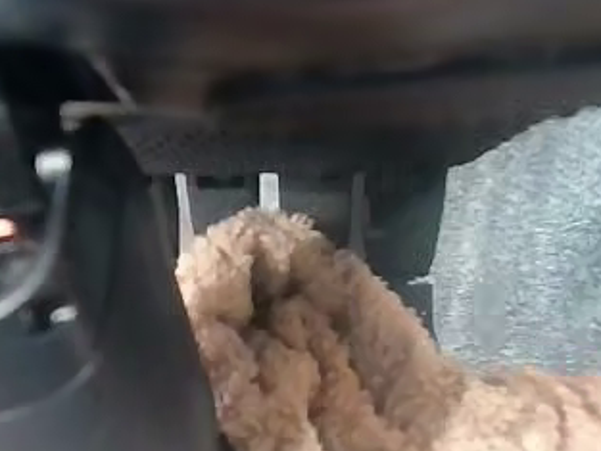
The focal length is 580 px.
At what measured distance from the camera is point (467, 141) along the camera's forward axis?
0.08 metres

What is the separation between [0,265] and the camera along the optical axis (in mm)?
58

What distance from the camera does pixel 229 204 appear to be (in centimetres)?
11.5

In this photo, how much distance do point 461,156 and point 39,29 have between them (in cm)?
5.6

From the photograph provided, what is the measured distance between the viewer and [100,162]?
0.213 ft

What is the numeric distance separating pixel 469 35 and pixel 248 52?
0.070 feet

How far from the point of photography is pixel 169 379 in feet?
0.25

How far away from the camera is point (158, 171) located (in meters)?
0.09

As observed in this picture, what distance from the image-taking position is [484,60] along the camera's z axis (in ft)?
0.21

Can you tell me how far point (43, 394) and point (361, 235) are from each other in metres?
0.07

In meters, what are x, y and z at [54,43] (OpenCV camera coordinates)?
(-0.024, -0.017, 0.058)

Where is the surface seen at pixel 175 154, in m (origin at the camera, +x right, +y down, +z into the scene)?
(-0.019, -0.010, 0.089)

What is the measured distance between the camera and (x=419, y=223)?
10.9 centimetres

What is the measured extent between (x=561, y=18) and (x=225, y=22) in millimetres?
31

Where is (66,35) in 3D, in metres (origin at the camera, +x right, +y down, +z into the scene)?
(-0.022, -0.018, 0.058)

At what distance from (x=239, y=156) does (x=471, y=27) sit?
3.7 cm

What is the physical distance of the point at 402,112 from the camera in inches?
2.89
